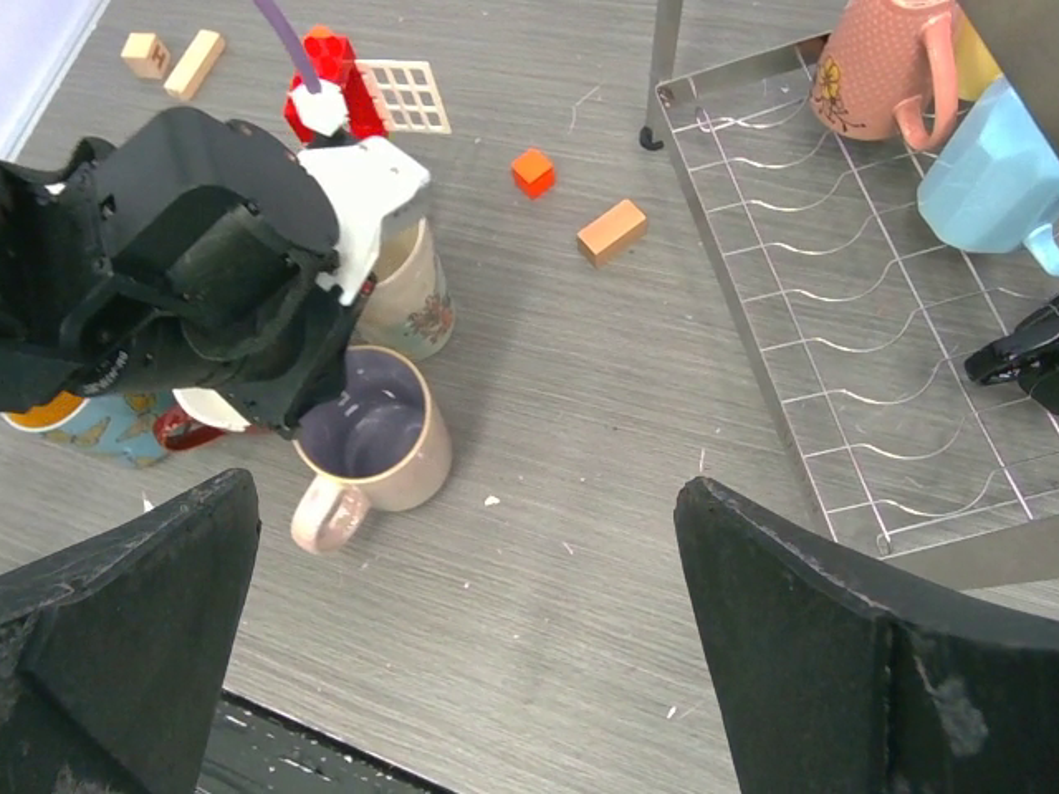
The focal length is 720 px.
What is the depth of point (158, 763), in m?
0.10
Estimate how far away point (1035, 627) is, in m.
0.07
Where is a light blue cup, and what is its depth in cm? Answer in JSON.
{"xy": [996, 194], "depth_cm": 42.5}
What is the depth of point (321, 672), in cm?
51.1
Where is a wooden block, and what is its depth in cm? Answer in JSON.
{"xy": [618, 230], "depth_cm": 55.3}
